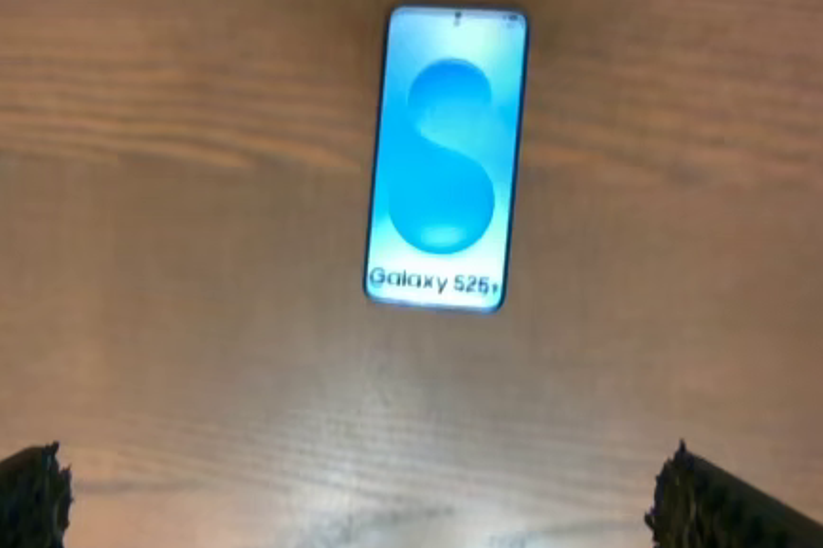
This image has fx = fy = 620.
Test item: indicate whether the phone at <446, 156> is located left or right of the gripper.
Right.
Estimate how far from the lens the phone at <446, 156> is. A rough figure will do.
32 cm.
